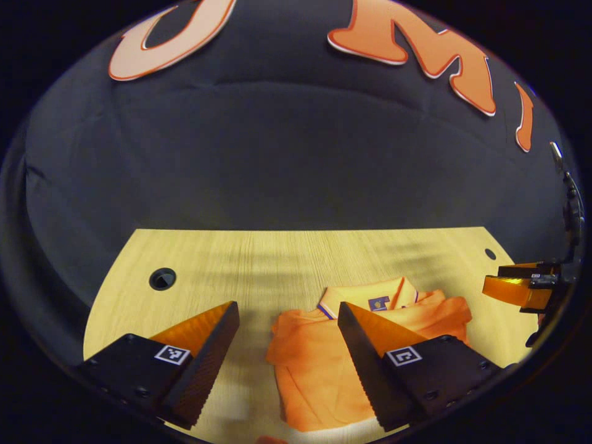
distance from camera to the surface at x=280, y=236: 391 millimetres
3D dist the wooden table seen at x=239, y=265 to the surface at x=219, y=273: 40 millimetres
pixel of the orange polo shirt: x=319, y=364
